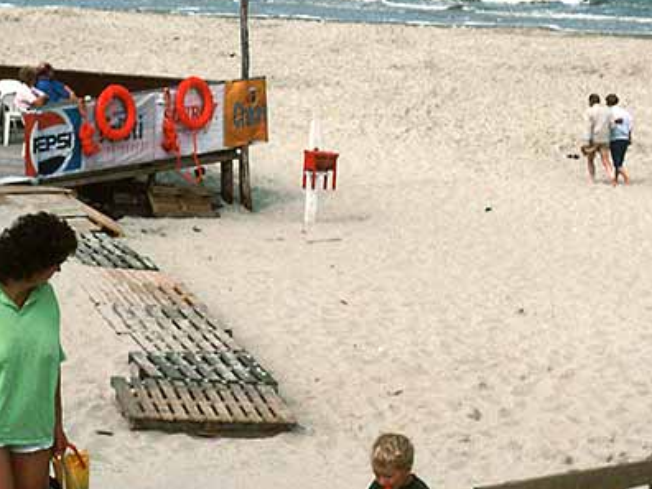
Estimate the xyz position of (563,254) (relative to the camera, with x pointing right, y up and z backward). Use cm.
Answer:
(248, -10, -1961)

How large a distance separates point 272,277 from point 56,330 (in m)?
11.5

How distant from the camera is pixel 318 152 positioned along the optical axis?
20.9 m

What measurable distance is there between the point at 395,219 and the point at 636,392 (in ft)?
25.6

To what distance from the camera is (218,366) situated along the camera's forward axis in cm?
1287

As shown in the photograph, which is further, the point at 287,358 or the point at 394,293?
the point at 394,293

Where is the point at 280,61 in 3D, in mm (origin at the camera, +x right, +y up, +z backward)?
(-858, 3462, -35604)

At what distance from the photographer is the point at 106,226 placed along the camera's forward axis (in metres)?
18.0

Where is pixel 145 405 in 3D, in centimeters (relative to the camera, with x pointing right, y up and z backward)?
(-111, -99, -1160)

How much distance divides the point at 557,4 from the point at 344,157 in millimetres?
24787

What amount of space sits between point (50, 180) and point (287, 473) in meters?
9.31

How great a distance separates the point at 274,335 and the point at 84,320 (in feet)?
6.59

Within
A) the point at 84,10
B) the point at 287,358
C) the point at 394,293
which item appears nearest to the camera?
the point at 287,358

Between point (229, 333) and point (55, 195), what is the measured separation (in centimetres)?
512

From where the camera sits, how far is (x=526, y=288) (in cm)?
1775

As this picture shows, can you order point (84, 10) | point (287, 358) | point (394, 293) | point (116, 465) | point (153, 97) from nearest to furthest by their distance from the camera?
point (116, 465) → point (287, 358) → point (394, 293) → point (153, 97) → point (84, 10)

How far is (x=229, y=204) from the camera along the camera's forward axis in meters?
21.8

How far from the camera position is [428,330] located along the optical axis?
15.7 metres

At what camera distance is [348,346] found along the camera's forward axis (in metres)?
14.8

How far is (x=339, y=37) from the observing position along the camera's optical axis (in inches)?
1547

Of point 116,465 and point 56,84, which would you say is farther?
point 56,84

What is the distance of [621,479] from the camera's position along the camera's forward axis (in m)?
5.65

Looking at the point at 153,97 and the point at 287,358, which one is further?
the point at 153,97
